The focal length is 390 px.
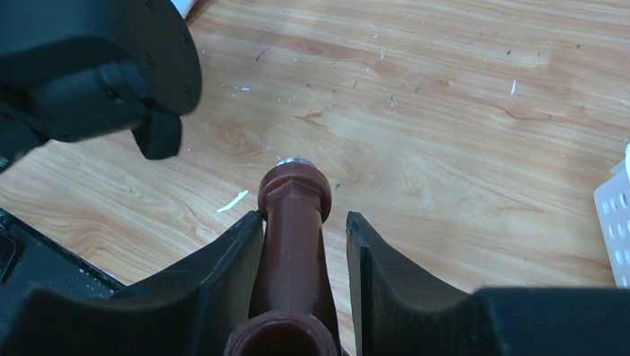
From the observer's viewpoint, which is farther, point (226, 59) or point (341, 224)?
point (226, 59)

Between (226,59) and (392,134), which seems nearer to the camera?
(392,134)

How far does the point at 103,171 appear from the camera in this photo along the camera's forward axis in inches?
15.78

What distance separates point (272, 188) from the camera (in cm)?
13.8

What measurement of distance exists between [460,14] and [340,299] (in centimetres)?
24.5

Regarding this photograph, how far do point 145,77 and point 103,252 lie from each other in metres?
0.29

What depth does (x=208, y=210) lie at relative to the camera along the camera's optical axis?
1.145 ft

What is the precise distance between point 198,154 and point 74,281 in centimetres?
17.8

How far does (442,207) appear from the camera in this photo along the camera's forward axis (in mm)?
283

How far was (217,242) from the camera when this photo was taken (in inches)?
4.42

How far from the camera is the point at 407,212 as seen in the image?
11.45 inches

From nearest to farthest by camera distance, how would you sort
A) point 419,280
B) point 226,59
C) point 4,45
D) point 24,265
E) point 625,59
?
point 419,280 < point 4,45 < point 625,59 < point 226,59 < point 24,265

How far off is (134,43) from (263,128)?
206mm

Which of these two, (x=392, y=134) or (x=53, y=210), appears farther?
(x=53, y=210)

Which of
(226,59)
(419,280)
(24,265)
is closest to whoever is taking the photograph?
(419,280)

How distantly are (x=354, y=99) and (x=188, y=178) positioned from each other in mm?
170

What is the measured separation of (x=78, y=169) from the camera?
41.3 centimetres

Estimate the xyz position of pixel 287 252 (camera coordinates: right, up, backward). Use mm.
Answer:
(-8, -21, -110)

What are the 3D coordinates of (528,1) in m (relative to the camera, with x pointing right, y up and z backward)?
(0.165, 0.137, -0.292)

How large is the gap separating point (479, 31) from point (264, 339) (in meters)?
0.30

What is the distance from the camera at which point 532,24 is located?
288 millimetres

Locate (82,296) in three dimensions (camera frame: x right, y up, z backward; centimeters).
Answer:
(-22.4, -11.4, -37.7)

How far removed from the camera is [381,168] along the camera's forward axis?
30.4 centimetres
